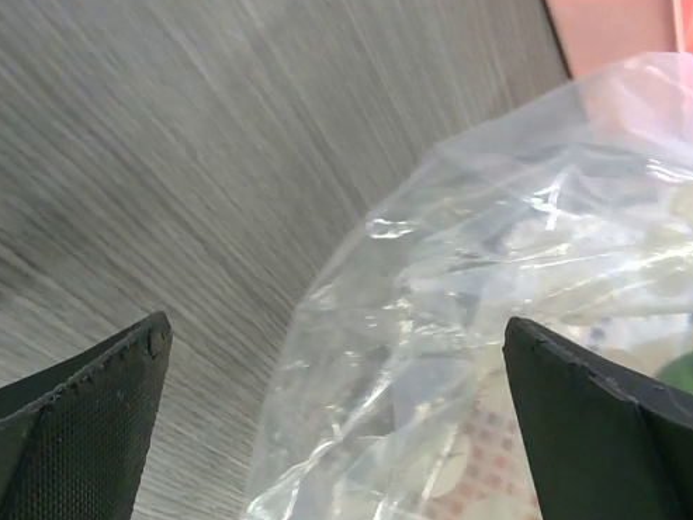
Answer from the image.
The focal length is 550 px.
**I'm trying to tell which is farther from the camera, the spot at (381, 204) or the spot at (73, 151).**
spot at (381, 204)

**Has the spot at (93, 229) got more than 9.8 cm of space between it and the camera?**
Yes.

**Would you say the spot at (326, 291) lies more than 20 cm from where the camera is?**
Yes.

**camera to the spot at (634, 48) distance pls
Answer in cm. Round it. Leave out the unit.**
36

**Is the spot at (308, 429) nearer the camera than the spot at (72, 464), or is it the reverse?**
spot at (72, 464)

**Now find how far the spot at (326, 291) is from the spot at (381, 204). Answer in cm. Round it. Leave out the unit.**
5

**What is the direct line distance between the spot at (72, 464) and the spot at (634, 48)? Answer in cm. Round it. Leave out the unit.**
40

